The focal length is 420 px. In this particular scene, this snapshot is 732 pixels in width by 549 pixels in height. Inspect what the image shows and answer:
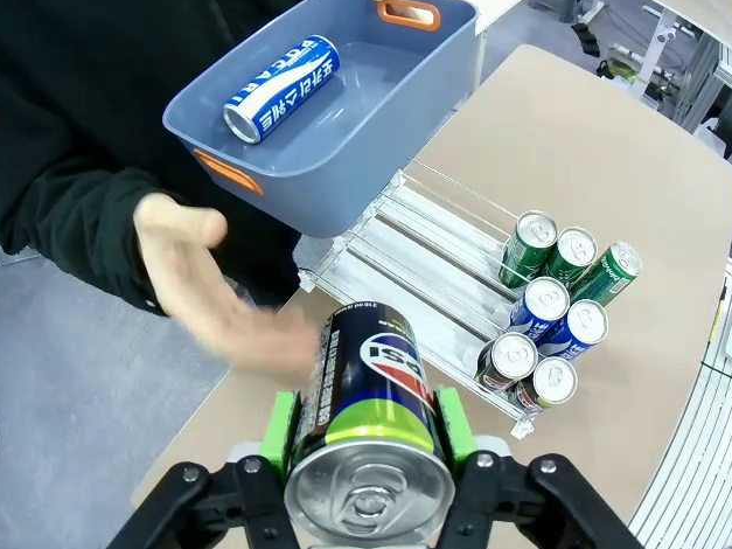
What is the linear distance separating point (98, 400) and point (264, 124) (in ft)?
5.28

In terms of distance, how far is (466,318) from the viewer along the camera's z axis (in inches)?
22.61

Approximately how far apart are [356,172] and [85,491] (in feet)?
5.83

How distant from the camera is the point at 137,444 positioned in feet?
4.48

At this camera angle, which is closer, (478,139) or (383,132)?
(383,132)

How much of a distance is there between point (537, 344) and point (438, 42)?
1.293 ft

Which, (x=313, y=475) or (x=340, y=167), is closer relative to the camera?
(x=313, y=475)

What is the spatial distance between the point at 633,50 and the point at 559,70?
7.228 feet

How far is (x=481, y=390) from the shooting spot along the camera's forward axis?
0.53 metres

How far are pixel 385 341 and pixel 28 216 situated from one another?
0.42 metres

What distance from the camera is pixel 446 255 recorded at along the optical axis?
620mm

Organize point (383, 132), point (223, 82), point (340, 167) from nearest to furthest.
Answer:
point (340, 167)
point (383, 132)
point (223, 82)

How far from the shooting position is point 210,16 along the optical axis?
15.86 inches

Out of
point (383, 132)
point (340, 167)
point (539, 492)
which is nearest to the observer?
point (539, 492)

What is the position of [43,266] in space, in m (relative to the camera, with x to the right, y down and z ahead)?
(-1.697, -0.046, 1.750)

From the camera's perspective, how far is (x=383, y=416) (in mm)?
110

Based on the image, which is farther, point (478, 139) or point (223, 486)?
point (478, 139)

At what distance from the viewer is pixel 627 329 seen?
0.55 metres

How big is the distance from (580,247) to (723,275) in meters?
0.41

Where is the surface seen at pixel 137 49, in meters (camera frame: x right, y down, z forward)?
(-0.254, -0.250, 0.370)

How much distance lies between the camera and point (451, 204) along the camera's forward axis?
655mm

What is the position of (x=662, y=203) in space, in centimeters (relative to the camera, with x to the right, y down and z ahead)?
(54.6, -13.2, 63.1)

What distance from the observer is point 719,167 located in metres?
0.66
